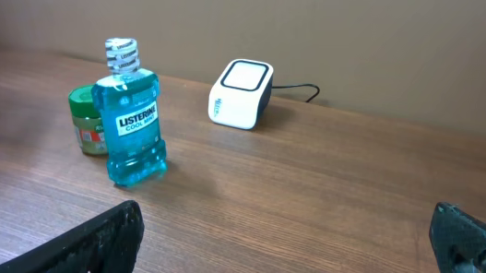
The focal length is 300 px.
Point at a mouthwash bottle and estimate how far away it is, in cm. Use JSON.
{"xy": [126, 92], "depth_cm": 32.5}
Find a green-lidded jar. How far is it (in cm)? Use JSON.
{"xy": [88, 124], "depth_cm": 39.0}
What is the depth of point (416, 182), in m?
0.43
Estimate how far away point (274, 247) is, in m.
0.31
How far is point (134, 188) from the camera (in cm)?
36.5
